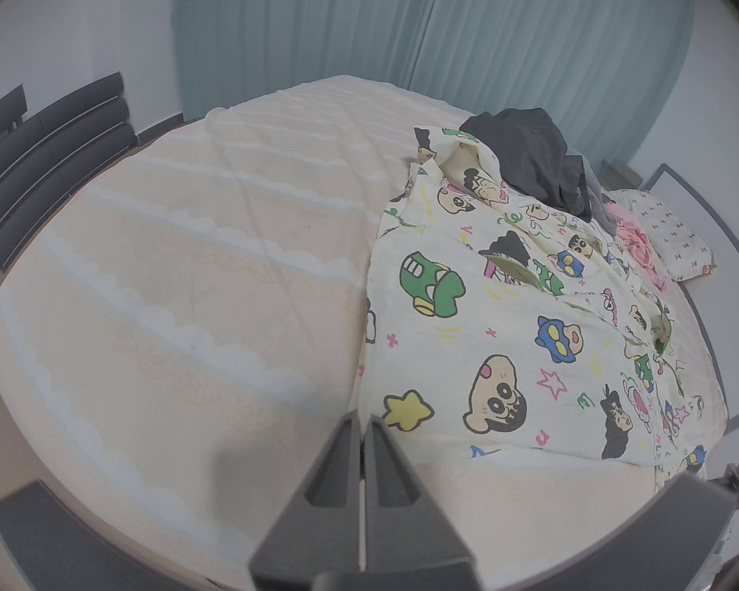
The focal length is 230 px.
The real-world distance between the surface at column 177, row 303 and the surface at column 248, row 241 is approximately 63 mm.
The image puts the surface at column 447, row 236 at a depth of 166 mm.
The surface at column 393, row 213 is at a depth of 192 mm.
